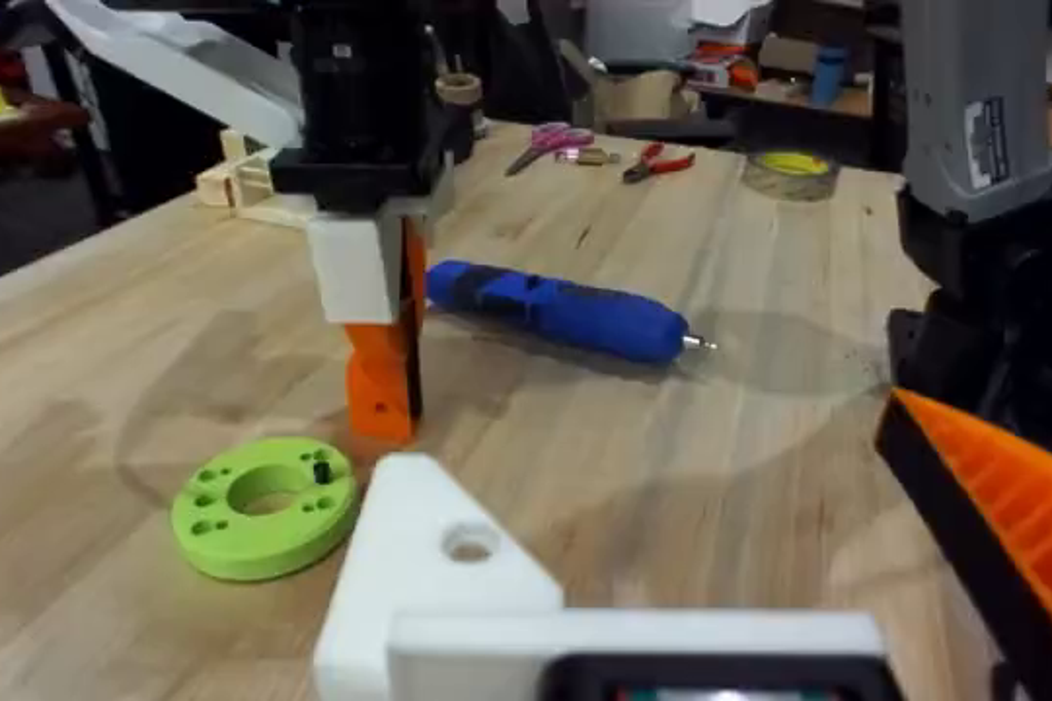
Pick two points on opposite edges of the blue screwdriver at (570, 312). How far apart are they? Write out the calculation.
True span ~ 4.2 cm
Opposite edges: (563, 341), (578, 284)
Apparent span = sqrt((578 - 563)**2 + (341 - 284)**2) = 59 px
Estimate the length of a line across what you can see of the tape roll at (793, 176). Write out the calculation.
True span ~ 10.3 cm
Opposite edges: (743, 177), (836, 177)
Apparent span = 836 - 743 = 93 px
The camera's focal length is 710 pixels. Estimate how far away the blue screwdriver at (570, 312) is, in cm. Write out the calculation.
Distance = focal length * true span / apparent span = 710 * 4.2 / 59 = 50.5 cm
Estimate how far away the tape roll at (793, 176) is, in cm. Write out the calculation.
Distance = focal length * true span / apparent span = 710 * 10.3 / 93 = 78.6 cm
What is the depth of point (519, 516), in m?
0.381
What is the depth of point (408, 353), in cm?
40.4
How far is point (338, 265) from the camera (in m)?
0.330
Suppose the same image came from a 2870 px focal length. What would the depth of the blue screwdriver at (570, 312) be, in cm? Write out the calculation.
Distance = focal length * true span / apparent span = 2870 * 4.2 / 59 = 204.3 cm
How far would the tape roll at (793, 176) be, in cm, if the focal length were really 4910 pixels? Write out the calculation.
Distance = focal length * true span / apparent span = 4910 * 10.3 / 93 = 543.8 cm
